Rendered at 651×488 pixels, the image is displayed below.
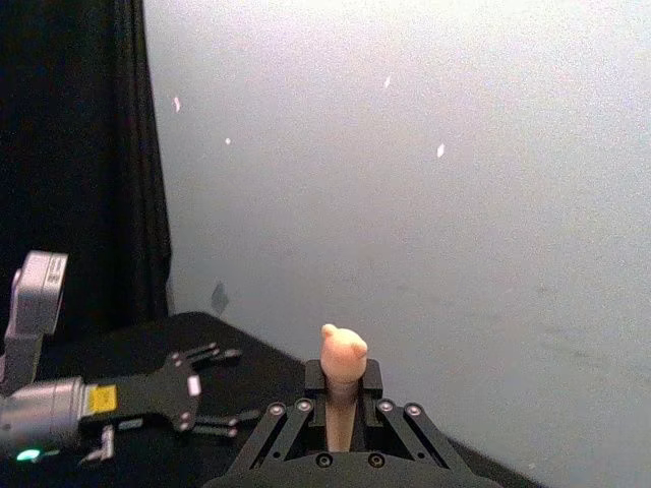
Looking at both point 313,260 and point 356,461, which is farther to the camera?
point 313,260

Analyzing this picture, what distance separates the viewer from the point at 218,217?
0.810m

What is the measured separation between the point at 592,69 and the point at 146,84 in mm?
866

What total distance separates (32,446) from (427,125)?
1.612 ft

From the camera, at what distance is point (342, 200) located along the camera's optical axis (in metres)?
0.583

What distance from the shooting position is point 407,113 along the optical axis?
490 millimetres

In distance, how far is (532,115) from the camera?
0.397 meters

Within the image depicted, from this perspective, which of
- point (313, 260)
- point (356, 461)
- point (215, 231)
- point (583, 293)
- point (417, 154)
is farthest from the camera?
point (215, 231)

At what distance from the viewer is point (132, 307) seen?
971mm

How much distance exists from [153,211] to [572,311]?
857 mm

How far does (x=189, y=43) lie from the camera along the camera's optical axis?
0.782 meters

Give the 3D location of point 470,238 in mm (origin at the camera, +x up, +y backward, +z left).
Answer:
(7, -461, -170)

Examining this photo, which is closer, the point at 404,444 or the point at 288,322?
the point at 404,444

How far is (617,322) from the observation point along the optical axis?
37.6 cm

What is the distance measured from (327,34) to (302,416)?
1.799ft

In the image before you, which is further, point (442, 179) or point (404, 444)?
point (442, 179)

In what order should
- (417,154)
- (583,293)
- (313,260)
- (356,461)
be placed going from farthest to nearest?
(313,260), (417,154), (583,293), (356,461)

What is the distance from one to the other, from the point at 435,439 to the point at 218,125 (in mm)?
743

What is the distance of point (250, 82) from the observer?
2.229ft

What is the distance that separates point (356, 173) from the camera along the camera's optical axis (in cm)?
55.8

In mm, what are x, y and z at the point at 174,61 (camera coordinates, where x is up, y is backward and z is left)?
(383, -831, 310)

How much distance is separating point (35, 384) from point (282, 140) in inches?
18.20

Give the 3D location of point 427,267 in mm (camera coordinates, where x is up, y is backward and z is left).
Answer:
(-30, -505, -132)
